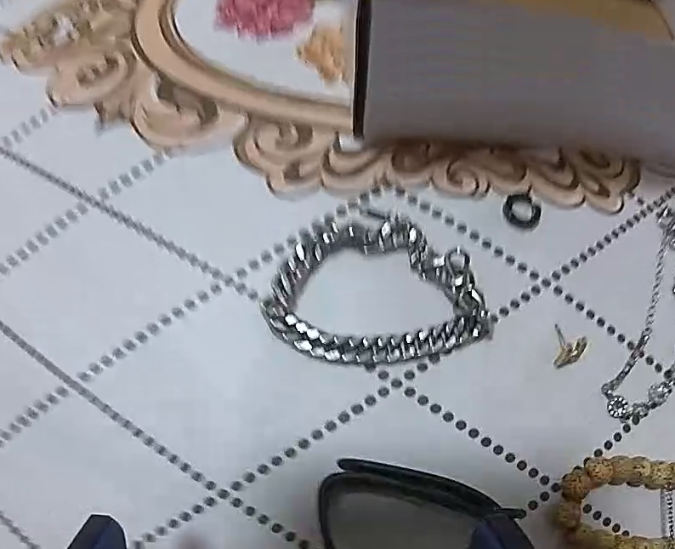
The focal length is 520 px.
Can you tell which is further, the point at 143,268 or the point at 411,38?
the point at 143,268

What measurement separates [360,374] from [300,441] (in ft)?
0.091

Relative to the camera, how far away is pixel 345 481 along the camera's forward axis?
14.7 cm

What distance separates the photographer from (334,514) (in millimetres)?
146

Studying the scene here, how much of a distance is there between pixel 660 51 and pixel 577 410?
0.120 meters

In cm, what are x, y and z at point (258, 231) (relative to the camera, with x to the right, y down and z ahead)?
(-2.7, -1.5, 17.6)

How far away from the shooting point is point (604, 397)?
159 millimetres

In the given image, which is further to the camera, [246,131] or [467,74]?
[246,131]

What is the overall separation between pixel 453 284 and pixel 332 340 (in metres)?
0.044

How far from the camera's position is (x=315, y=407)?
0.157 meters

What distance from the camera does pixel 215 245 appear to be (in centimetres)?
17.4

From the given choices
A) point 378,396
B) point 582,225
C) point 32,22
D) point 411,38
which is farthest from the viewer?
point 32,22

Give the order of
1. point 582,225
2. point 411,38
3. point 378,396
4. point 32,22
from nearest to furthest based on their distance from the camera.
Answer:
point 411,38
point 378,396
point 582,225
point 32,22

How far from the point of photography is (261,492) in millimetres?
148

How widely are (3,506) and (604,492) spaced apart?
211mm

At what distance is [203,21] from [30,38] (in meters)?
0.093

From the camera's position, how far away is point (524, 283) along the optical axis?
6.75 inches

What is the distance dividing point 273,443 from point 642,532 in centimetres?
13.4

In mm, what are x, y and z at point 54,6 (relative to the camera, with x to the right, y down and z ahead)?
(-140, -149, 220)

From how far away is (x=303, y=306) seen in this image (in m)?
0.167

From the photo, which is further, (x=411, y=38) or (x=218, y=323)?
(x=218, y=323)

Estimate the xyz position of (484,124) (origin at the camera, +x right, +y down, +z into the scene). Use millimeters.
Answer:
(53, -55, 178)

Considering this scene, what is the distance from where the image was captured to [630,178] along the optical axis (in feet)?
0.616
